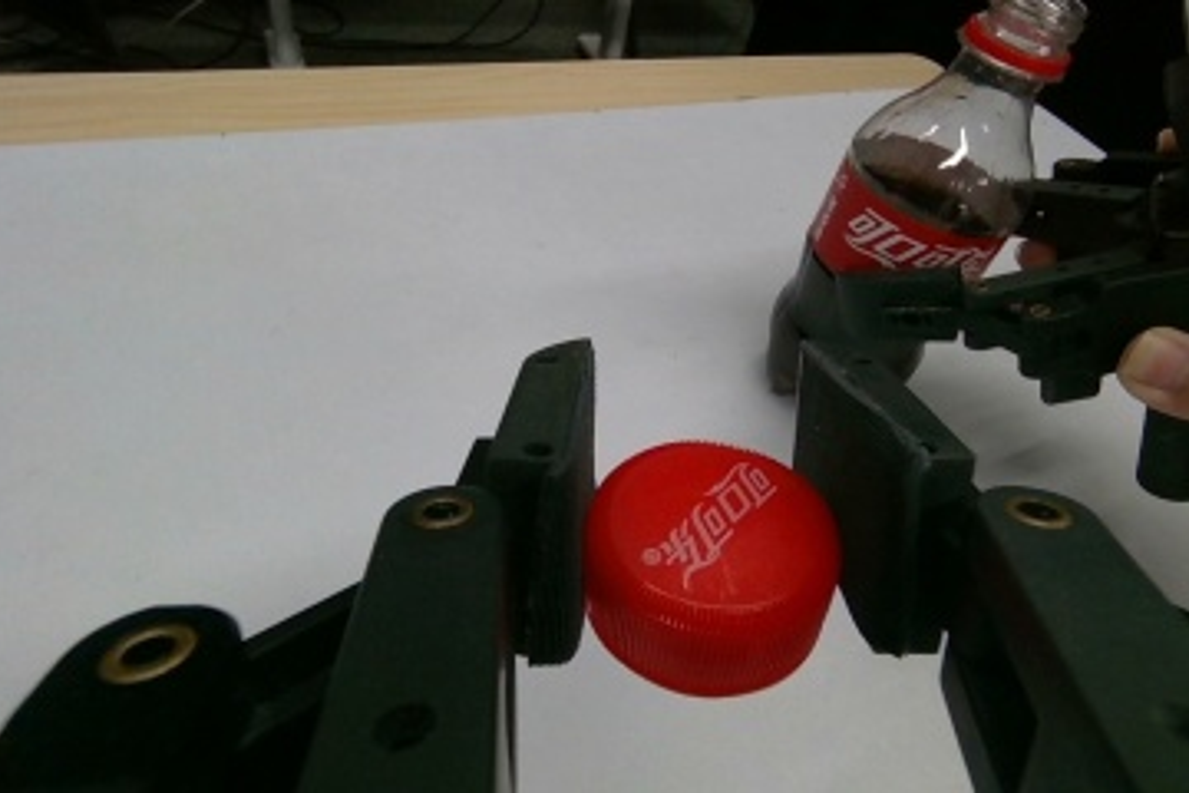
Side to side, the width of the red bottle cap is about 3 centimetres.
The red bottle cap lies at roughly 8 centimetres from the camera.
